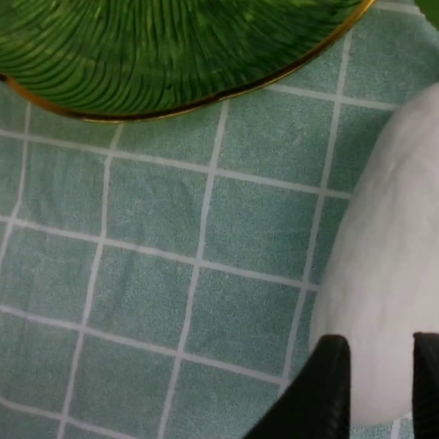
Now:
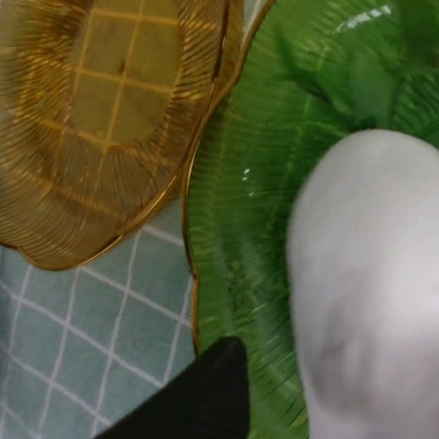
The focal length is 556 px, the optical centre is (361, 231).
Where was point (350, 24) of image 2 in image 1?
out of view
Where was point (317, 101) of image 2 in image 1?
out of view
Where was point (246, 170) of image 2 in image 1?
out of view
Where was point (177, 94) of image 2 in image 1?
out of view
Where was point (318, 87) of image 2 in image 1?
out of view
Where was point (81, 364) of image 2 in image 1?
out of view
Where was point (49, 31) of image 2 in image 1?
out of view
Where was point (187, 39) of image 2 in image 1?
out of view
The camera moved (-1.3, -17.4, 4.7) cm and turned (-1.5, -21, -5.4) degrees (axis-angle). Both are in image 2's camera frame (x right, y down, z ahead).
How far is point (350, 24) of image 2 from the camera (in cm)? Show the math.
Match in image 1: out of view, so can't triangulate
Depth: about 22.4 cm
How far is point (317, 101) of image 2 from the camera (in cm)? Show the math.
Match in image 1: out of view, so can't triangulate
Depth: about 24.3 cm
